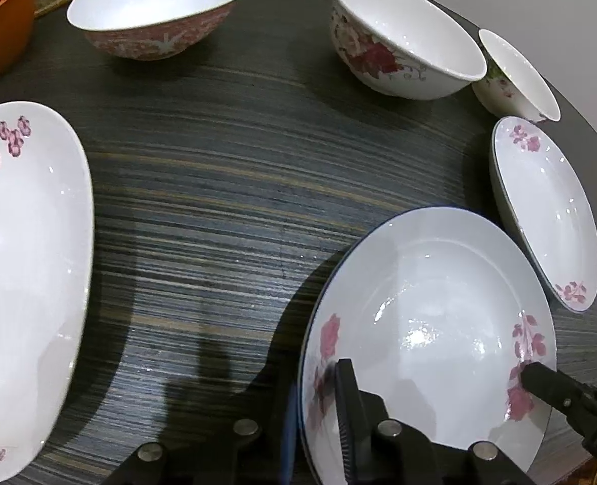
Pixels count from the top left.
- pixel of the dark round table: (221, 197)
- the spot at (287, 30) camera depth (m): 0.203
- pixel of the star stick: Not in the image
